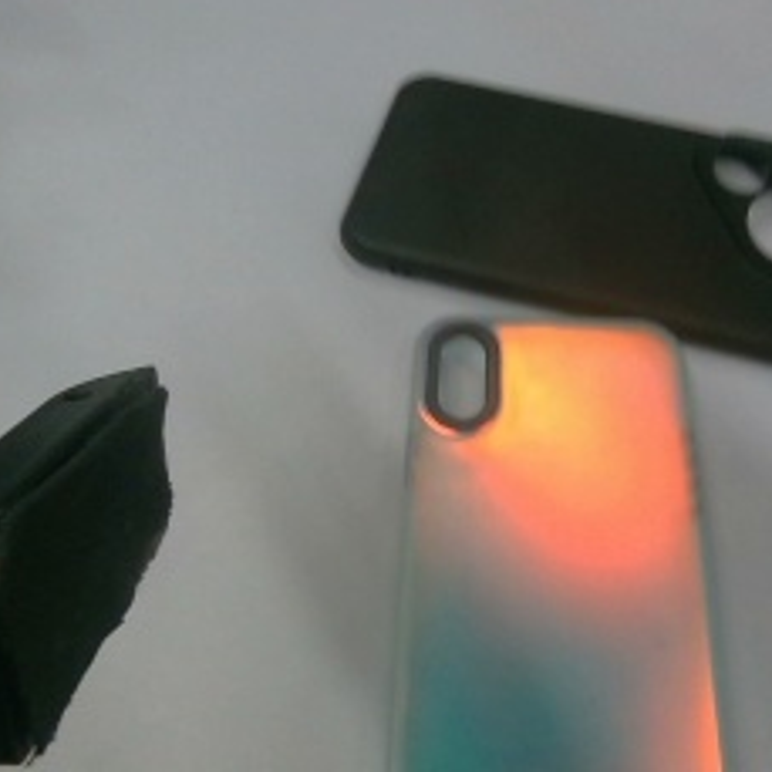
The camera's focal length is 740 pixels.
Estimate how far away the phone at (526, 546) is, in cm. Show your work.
Physical size ≈ 7.1 cm
Endpoints: (409, 546), (699, 546)
Size in pixels = 699 − 409 = 290 px
Distance from the camera = focal length × physical size / size in pixels = 740 × 7.1 / 290 = 18.1 cm
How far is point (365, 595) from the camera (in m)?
0.18
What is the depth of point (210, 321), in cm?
21.8
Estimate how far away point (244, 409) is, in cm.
20.5
